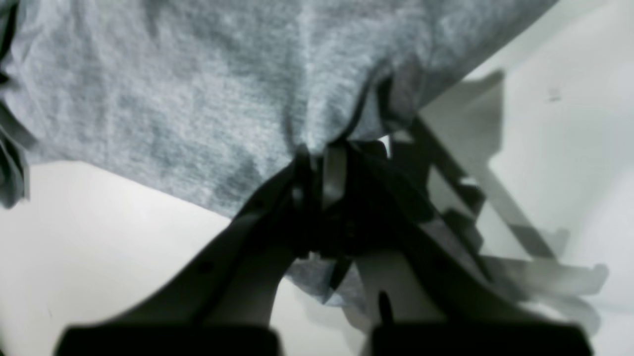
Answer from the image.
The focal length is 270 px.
Which is nearer in depth, the surface at (162, 79) or the surface at (630, 37)? the surface at (630, 37)
Distance between the surface at (39, 340) and the surface at (162, 79) please
Give it in mm. approximately 327 mm
i need the depth for the surface at (39, 340)
Give it in mm. approximately 266 mm
